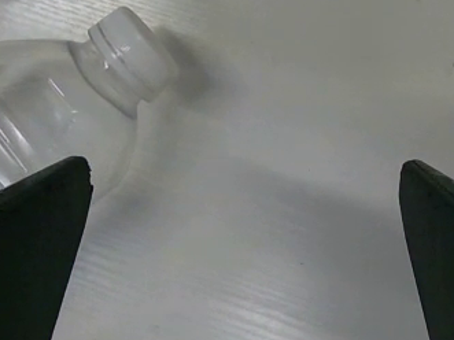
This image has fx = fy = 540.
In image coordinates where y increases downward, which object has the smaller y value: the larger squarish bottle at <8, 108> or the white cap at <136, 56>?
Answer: the white cap
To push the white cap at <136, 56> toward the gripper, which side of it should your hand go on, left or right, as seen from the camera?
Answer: left
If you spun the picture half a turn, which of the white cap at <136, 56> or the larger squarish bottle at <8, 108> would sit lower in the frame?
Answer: the white cap
